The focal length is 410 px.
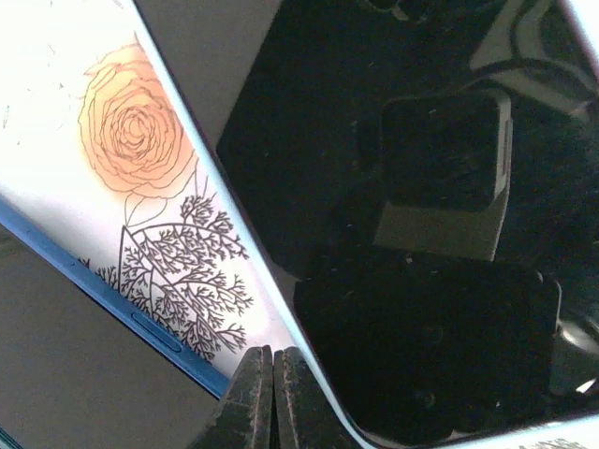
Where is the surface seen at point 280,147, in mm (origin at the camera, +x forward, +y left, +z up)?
(90, 4, 17)

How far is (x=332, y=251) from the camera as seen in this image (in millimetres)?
90

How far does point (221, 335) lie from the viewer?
111 millimetres

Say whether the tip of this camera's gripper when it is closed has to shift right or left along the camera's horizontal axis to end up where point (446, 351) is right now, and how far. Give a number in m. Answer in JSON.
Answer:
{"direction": "right", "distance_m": 0.036}

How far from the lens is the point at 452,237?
0.081 m

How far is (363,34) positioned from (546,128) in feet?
0.123

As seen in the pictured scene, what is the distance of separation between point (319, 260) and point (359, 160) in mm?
24

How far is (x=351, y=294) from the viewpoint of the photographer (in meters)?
0.090

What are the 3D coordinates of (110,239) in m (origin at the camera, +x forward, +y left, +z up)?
(0.116, 0.056, -0.005)

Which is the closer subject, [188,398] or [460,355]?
[460,355]

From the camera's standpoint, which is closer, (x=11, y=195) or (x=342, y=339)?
(x=342, y=339)

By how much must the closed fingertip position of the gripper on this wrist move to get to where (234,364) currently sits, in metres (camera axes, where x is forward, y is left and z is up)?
(0.017, 0.012, -0.005)

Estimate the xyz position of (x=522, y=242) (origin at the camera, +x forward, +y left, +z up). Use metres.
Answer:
(0.078, -0.041, -0.003)

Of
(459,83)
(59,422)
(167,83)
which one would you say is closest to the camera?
(459,83)

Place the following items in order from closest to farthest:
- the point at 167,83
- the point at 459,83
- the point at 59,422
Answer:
the point at 459,83 → the point at 167,83 → the point at 59,422

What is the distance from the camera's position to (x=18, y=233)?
11.4cm

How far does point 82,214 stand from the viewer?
11.7 centimetres

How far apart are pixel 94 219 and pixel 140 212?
0.056 ft

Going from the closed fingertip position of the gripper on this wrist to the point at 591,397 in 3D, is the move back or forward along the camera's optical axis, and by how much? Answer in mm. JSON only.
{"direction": "back", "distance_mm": 17}

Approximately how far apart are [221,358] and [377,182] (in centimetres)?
6.6

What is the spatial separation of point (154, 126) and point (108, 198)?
26 mm

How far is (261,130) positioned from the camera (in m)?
0.091

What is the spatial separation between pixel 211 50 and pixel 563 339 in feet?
0.306

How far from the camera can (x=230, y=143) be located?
3.72 inches

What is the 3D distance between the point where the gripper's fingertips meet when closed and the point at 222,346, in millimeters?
23

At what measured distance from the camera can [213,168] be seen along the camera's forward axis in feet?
0.323

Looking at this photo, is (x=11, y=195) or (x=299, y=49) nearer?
(x=299, y=49)
